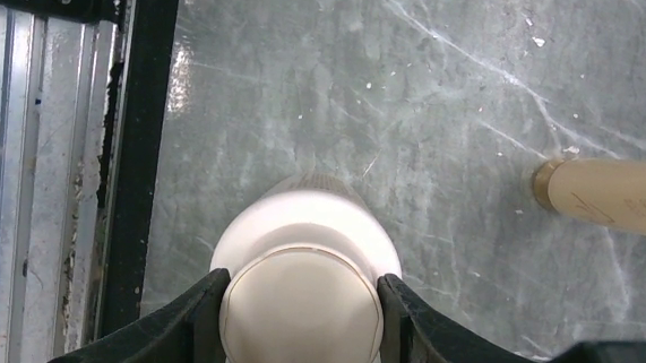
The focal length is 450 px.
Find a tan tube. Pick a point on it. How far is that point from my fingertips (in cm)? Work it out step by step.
Where the fingertips would meet: at (315, 276), depth ≈ 14.9 cm
Tan tube: at (630, 196), depth ≈ 18.3 cm
Ahead = object depth - fingertip depth = 18.3 - 14.9 = 3.4 cm
Right of the fingertips ≈ 13.0 cm
Down from the fingertips ≈ -2.9 cm
Distance = √(ahead² + right² + down²) = √(3.4² + 13.0² + (-2.9)²) = 13.7 cm
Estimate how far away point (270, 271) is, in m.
0.12
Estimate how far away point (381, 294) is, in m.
0.14
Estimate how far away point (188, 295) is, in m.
0.12
